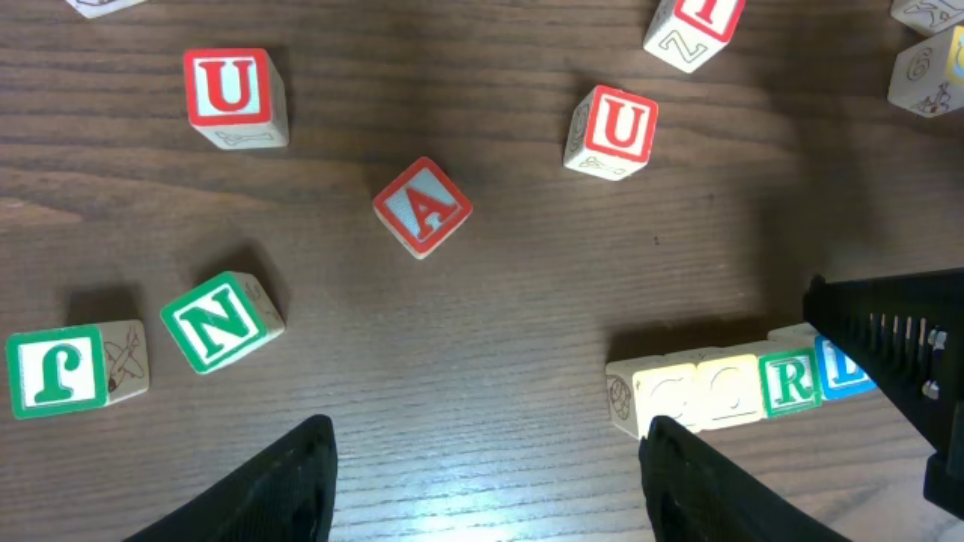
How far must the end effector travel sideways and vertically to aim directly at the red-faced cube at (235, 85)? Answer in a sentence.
Slide 9.5 cm to the left and 5.5 cm up.
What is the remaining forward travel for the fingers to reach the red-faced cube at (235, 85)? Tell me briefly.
About 12.8 cm along the axis.
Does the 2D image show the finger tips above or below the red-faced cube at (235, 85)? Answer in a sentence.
In the 2D image, the finger tips are below the red-faced cube at (235, 85).
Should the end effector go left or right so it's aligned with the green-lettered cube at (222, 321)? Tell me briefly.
Looks like left.
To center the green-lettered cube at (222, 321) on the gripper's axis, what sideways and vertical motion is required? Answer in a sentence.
The sideways and vertical offset from the gripper's axis to the green-lettered cube at (222, 321) is 9.8 cm to the left and 2.5 cm down.
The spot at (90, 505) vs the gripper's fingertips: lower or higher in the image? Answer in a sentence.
In the image, the spot at (90, 505) appears lower than the gripper's fingertips.
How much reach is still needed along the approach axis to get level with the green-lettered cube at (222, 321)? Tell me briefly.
Estimated 8.4 cm.
